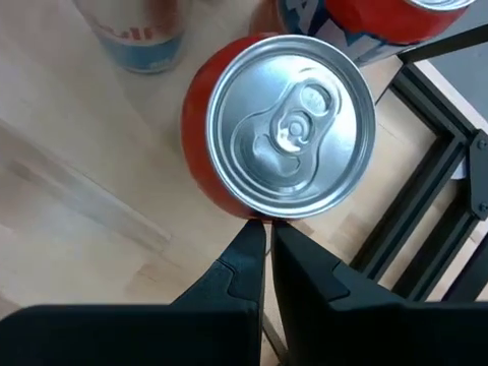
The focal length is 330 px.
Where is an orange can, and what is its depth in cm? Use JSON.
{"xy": [280, 122], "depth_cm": 9.7}
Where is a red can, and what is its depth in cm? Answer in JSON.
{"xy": [370, 26], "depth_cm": 11.6}
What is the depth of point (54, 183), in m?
0.24
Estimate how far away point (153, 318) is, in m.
0.03
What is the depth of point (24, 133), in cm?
19.1
